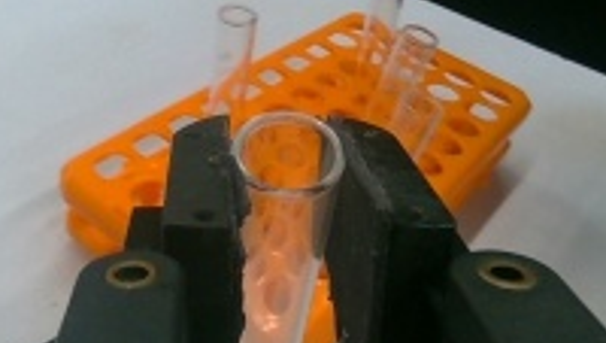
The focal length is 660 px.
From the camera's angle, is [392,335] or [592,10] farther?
[592,10]

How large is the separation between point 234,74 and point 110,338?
0.683 feet

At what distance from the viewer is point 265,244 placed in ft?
0.314

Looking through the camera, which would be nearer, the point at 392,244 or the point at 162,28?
the point at 392,244

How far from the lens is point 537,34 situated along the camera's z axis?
1113 mm

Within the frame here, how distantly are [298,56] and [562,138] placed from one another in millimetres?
196

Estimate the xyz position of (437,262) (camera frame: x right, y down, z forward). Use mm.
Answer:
(16, 11, 83)

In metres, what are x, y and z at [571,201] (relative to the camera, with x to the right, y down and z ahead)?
(0.153, 0.017, 0.405)

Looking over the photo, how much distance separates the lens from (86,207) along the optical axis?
255mm

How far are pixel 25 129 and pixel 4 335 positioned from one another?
13.5cm

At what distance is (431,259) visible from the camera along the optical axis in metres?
0.082

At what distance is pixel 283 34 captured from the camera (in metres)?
0.483

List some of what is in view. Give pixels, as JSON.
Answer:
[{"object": "clear test tube", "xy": [277, 256]}]

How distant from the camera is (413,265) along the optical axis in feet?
0.270

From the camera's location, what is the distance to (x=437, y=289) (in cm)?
8.3

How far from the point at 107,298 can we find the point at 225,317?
0.061 feet

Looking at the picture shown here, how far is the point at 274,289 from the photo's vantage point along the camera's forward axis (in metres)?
0.102

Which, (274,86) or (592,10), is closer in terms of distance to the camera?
(274,86)
